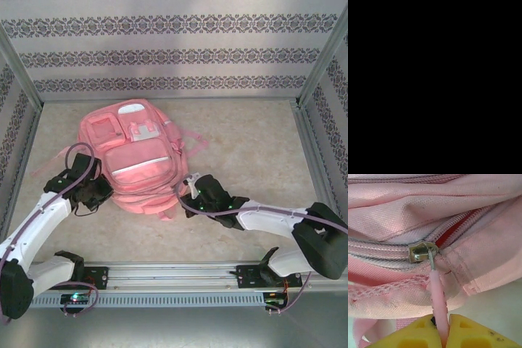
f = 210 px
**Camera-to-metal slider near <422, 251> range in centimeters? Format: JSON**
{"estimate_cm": 10.5}

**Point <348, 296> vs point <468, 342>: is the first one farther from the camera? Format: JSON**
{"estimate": true}

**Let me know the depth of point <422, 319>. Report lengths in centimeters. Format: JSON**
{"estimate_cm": 8.8}

